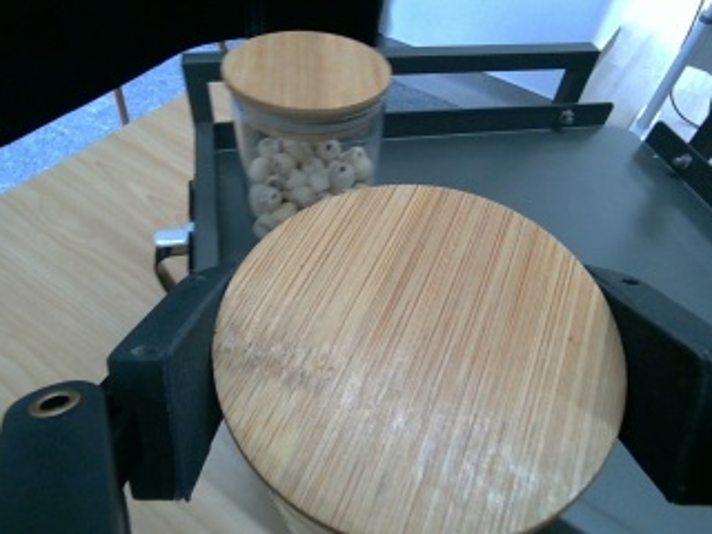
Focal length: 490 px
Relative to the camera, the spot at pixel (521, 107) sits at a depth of 31.7 centimeters.
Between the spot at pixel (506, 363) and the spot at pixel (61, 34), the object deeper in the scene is the spot at pixel (61, 34).
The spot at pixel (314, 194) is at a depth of 20.8 centimeters.
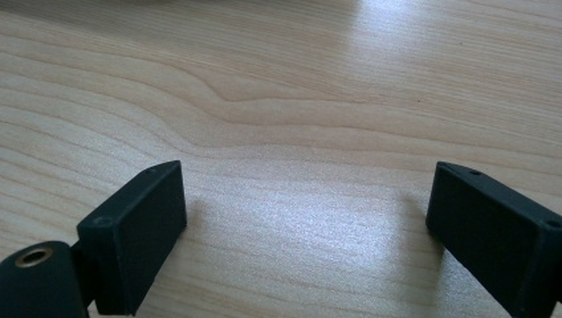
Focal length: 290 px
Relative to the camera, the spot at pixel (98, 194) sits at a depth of 10.6 centimeters.
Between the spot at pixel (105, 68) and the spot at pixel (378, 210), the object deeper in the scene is the spot at pixel (105, 68).
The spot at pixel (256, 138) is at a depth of 11.8 centimeters.
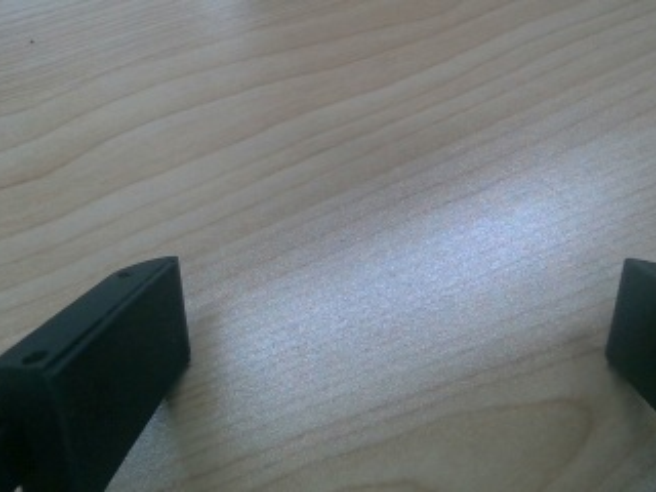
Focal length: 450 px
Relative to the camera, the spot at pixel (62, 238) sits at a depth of 11.6 centimeters.
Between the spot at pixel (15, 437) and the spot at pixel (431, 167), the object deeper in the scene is the spot at pixel (431, 167).
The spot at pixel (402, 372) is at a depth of 9.7 centimeters.
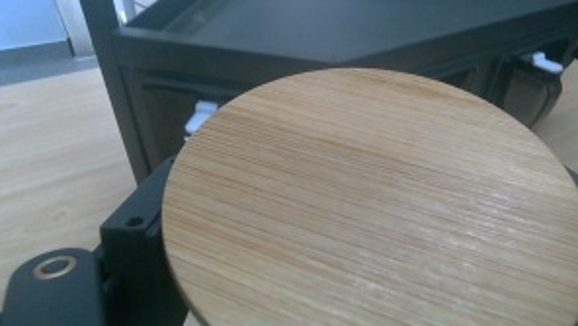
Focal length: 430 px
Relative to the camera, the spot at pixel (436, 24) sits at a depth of 30.0 centimeters.
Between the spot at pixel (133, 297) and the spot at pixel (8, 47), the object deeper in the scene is the spot at pixel (8, 47).
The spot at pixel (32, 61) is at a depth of 160.9 centimeters.
